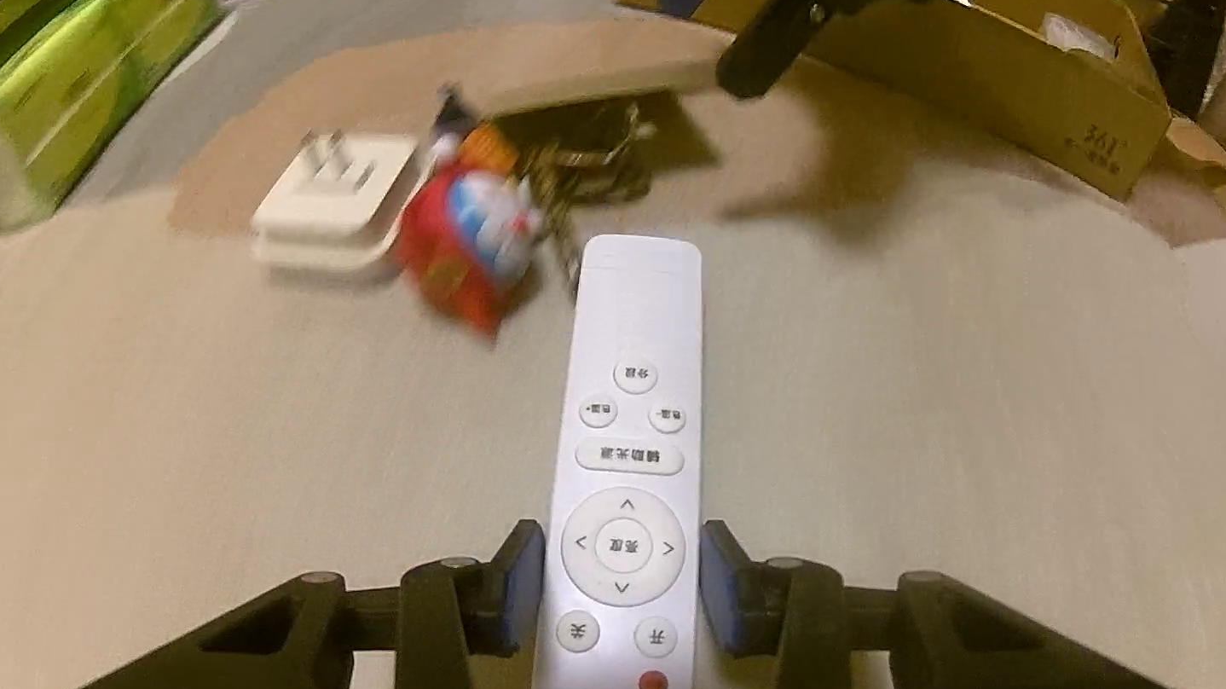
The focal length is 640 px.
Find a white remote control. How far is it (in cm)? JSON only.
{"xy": [620, 588], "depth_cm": 13.5}
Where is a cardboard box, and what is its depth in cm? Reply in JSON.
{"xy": [984, 50], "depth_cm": 25.5}
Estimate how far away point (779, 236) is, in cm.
23.6
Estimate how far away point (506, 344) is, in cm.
20.7
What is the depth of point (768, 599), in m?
0.10
